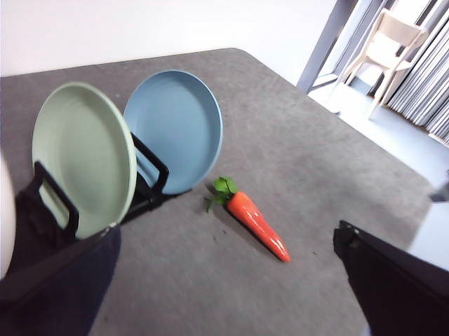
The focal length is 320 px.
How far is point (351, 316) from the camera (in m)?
0.494
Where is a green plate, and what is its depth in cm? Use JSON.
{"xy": [83, 145], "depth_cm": 44.1}
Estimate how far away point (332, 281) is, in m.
0.531
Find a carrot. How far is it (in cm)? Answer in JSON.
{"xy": [237, 202], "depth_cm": 54.7}
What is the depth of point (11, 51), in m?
0.624
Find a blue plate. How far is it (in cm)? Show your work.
Location: (172, 110)
Opposite edges: (152, 76), (205, 176)
Size in the image = √((205 − 152)² + (176 − 76)²) = 113 px
Actual size ≈ 19.0 cm
Depth = focal length × actual size ÷ size in the image = 320 × 19.0 ÷ 113 = 53.8 cm
